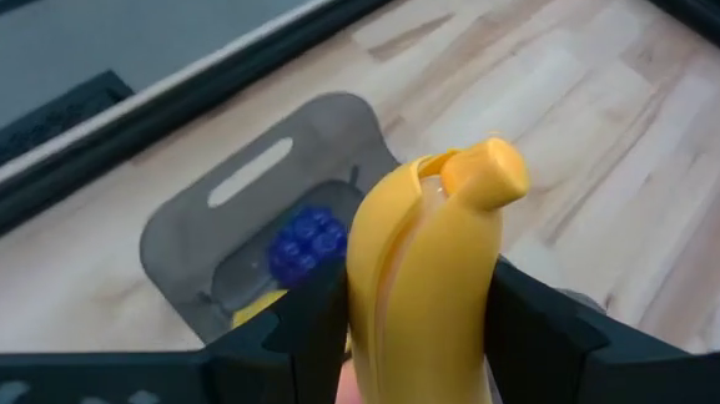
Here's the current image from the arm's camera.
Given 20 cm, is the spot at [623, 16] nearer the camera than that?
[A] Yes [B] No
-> [B] No
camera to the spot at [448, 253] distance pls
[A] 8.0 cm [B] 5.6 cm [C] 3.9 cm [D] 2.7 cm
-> [A] 8.0 cm
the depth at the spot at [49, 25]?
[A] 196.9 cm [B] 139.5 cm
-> [B] 139.5 cm
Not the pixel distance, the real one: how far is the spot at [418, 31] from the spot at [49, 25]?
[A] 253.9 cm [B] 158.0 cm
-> [B] 158.0 cm
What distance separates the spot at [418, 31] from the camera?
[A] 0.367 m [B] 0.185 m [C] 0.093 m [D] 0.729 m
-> [A] 0.367 m
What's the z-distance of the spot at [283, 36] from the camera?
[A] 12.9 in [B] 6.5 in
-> [A] 12.9 in
